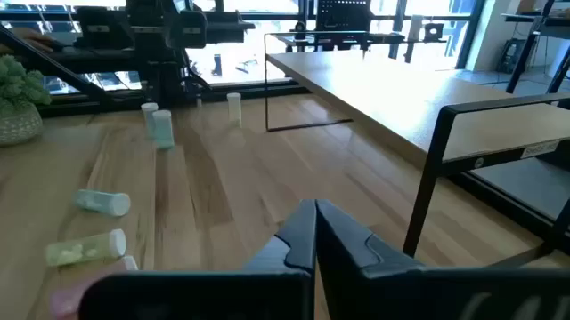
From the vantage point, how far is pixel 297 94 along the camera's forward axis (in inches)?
31.41

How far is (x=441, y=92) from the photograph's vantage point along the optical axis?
0.317 metres

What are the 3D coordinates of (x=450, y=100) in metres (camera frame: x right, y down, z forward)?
(0.163, -0.062, 0.295)

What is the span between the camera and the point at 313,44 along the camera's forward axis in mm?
2400

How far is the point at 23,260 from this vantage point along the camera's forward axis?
28.3 centimetres

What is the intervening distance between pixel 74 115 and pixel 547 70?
14.585ft

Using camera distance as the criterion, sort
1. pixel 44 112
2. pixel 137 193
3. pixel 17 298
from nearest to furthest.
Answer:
pixel 17 298
pixel 137 193
pixel 44 112

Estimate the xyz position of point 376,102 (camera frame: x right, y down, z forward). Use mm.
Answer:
(82, -55, 277)

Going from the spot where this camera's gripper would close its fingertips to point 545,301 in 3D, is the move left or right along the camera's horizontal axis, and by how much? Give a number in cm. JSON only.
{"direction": "right", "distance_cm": 2.1}

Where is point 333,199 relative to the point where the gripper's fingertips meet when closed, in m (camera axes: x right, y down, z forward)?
(0.046, 0.034, 0.277)

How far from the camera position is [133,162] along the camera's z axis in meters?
0.453

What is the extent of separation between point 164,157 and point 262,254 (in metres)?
0.454

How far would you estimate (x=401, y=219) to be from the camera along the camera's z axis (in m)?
0.356

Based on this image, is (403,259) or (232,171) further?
(232,171)

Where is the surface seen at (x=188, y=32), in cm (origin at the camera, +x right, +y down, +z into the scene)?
(-18.2, -22.7, 50.8)

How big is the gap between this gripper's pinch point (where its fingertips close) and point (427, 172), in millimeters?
106

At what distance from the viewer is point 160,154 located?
47.9cm

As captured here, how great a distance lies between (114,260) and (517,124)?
0.385 m

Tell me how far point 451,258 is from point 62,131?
673 millimetres

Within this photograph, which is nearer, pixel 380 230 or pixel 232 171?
pixel 380 230

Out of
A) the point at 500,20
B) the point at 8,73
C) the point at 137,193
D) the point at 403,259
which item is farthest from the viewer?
the point at 500,20

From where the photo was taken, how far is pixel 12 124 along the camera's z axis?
464 millimetres

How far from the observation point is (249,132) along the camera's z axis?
0.565m

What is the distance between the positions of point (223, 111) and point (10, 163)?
37.6cm

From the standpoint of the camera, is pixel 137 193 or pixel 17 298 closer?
pixel 17 298

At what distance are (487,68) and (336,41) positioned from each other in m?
2.838

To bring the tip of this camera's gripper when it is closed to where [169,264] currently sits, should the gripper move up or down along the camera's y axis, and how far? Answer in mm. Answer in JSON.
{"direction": "down", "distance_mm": 85}
